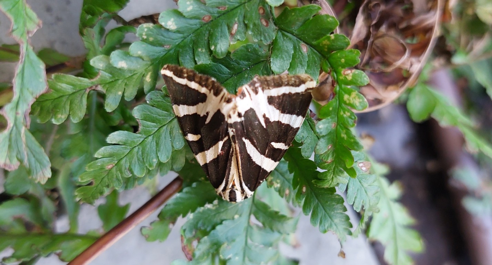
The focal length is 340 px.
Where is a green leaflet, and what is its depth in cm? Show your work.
Position in the image: (343, 93)
Edge pixels: (303, 6), (349, 175)
Apparent size = √((349 - 303)² + (175 - 6)²) = 175 px
True size ≈ 3.6 cm
Distance = focal length × true size / apparent size = 340 × 3.6 / 175 = 7.0 cm
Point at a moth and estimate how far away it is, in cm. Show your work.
Position in the image: (237, 125)
Edge pixels: (174, 111), (295, 134)
Apparent size = √((295 - 174)² + (134 - 111)²) = 123 px
True size ≈ 2.6 cm
Distance = focal length × true size / apparent size = 340 × 2.6 / 123 = 7.2 cm
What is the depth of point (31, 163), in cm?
7.0
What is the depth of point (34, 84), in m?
0.066
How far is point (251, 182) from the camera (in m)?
0.085
